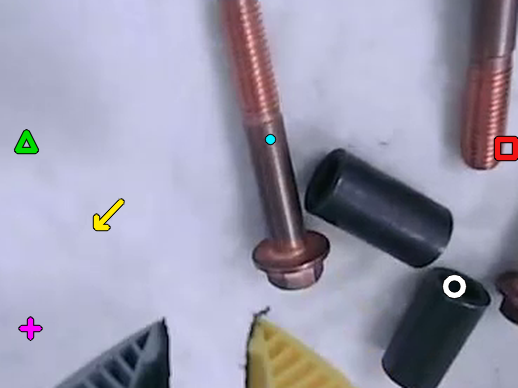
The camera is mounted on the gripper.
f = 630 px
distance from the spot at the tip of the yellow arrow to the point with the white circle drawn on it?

roughly 9.9 centimeters

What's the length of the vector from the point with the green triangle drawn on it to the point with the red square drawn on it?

roughly 12.2 centimeters

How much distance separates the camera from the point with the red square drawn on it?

roughly 16.8 centimeters

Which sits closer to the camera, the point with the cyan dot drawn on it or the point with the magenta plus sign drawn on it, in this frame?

the point with the cyan dot drawn on it

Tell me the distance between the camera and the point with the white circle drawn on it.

roughly 17.6 centimeters

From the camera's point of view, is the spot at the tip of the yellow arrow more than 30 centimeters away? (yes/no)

no

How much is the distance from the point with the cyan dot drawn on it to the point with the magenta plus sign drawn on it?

roughly 9.3 centimeters

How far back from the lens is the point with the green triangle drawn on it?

roughly 15.9 centimeters

